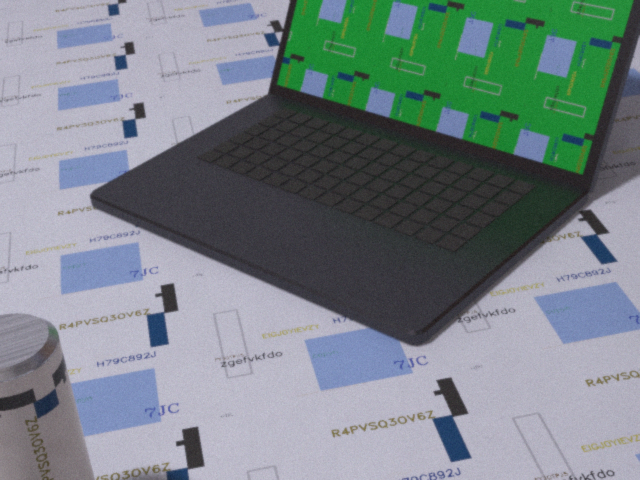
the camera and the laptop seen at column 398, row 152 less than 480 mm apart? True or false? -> False
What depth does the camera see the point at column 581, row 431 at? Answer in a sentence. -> From where the picture was taken, the point at column 581, row 431 is about 658 mm away.
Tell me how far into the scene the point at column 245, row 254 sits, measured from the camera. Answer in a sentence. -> Looking through the camera, the point at column 245, row 254 is about 824 mm away.
